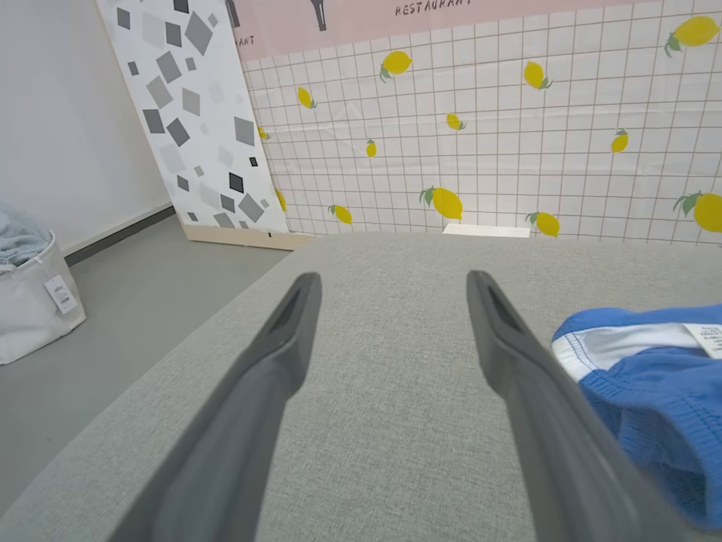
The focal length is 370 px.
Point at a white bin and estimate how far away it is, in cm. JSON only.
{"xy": [4, 318], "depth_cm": 102.1}
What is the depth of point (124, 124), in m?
1.648
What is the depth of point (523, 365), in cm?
8.3
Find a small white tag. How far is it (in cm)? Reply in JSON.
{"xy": [57, 288], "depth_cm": 111.2}
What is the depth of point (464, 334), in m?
0.318
